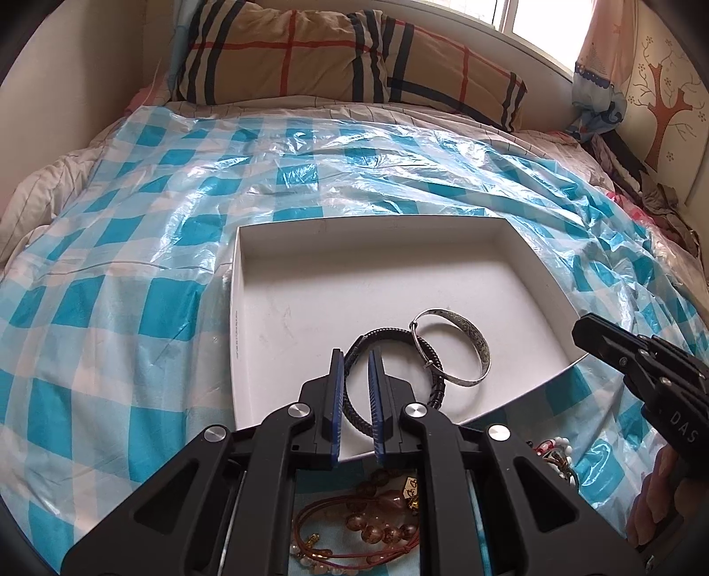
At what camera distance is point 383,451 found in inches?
2.60

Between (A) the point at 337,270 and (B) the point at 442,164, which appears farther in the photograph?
(B) the point at 442,164

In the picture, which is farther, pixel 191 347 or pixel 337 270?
pixel 337 270

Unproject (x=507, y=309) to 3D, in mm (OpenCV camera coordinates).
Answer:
(152, 20, 238)

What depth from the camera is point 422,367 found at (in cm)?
18.8

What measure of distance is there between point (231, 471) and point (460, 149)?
67.8 centimetres

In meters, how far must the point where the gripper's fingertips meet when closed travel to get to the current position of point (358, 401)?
0.053

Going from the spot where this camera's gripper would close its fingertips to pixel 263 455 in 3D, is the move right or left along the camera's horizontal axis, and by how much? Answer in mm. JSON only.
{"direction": "left", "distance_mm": 23}

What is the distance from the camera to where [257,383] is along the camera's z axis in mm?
167

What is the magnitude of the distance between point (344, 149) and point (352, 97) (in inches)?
13.71

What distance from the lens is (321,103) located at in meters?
0.620

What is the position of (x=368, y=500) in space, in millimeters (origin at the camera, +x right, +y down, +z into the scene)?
(9, 120, 121)

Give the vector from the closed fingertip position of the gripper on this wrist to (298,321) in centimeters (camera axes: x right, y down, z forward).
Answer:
(-4.0, -1.1, 7.1)

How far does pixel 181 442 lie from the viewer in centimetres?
13.2

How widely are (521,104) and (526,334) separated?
41.60 inches

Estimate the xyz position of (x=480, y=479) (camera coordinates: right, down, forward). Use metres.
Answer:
(0.037, 0.055, 0.058)

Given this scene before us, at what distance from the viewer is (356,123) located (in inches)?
21.83

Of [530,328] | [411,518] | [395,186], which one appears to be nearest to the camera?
[411,518]

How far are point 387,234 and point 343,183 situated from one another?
0.413 ft

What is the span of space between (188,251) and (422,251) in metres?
0.235

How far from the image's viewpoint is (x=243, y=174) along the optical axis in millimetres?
361

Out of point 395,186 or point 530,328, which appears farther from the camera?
point 395,186

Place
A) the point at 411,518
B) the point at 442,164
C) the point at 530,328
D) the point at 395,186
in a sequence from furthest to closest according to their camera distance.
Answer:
the point at 442,164 → the point at 395,186 → the point at 530,328 → the point at 411,518

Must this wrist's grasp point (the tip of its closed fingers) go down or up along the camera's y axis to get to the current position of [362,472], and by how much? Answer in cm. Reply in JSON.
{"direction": "down", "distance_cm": 7.6}

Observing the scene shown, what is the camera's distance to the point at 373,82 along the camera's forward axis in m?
0.631

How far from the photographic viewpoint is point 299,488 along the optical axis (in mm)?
125

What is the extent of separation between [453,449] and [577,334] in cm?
11.7
